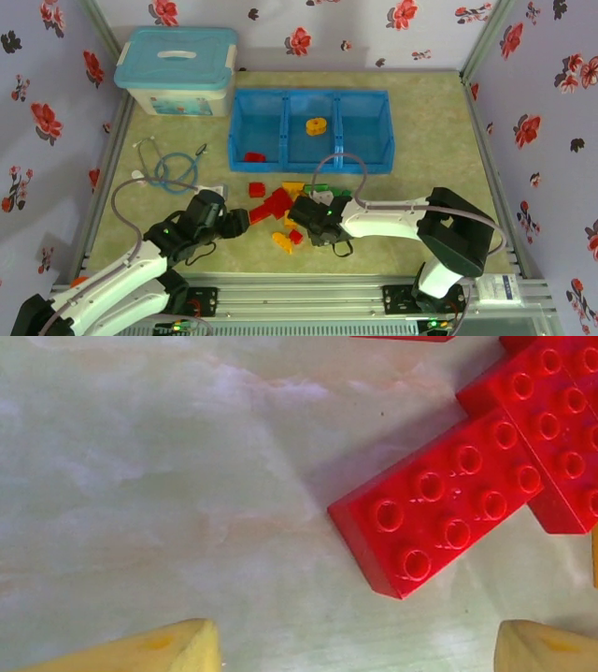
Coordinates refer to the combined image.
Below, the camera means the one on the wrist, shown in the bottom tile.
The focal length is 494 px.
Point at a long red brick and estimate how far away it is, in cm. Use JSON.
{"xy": [444, 511], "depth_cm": 14.8}
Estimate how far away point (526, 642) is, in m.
0.078
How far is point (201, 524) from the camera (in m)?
0.140
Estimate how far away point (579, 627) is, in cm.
18.5
